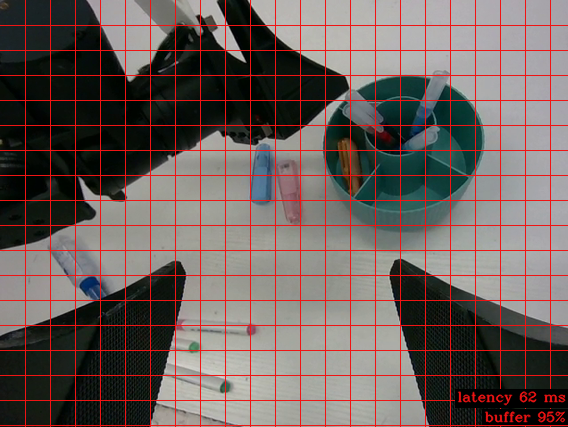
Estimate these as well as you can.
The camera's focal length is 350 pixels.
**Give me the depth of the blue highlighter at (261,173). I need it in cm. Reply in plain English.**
The depth is 45.8 centimeters.

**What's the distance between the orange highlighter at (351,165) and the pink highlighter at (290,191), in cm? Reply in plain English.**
Roughly 8.9 centimeters in a straight line.

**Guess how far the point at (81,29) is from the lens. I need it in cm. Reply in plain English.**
18.2 centimeters, roughly.

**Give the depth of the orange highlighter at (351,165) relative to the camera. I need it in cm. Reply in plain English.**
That's 39.1 centimeters.

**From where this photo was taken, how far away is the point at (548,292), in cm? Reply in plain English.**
About 34.4 centimeters.

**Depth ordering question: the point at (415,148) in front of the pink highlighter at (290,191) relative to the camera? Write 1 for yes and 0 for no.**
1

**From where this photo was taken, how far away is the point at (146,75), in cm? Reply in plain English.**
Close to 24.0 centimeters.

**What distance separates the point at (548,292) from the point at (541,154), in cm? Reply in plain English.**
About 15.3 centimeters apart.

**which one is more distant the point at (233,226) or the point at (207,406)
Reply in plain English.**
The point at (233,226).

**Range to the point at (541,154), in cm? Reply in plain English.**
That's 38.6 centimeters.

